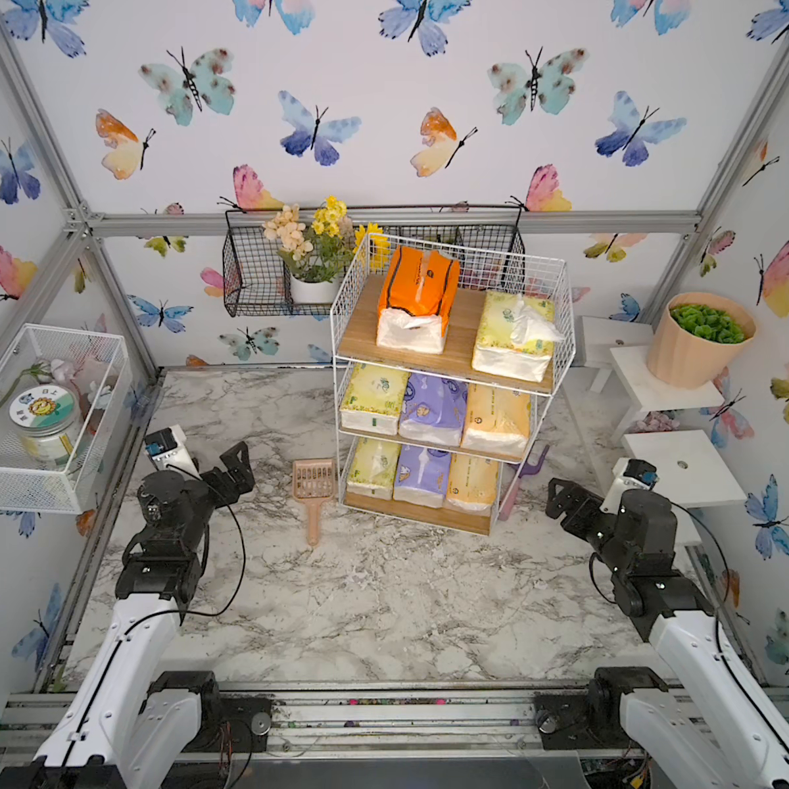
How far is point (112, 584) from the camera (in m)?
0.897
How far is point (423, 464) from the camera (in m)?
0.971
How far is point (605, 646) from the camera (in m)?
0.830
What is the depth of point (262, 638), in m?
0.836
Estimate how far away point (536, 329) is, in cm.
62.7
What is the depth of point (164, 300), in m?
1.114
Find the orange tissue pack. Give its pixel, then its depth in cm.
(417, 298), 64.8 cm
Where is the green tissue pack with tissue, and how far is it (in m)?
(516, 334), 0.630 m
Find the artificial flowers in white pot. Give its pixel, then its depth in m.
(316, 262), 0.942 m
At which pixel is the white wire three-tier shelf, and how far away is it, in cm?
(450, 362), 67.6 cm
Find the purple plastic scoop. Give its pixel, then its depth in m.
(525, 468), 1.054 m
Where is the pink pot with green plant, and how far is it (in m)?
(695, 338), 0.790 m
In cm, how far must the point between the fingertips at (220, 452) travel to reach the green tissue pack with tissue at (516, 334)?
48.9
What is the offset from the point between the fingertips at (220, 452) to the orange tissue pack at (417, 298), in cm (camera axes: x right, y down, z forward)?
30.3, -21.3, -15.8
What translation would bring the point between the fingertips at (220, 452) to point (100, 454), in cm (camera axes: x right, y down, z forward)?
-14.7, -0.4, -9.2
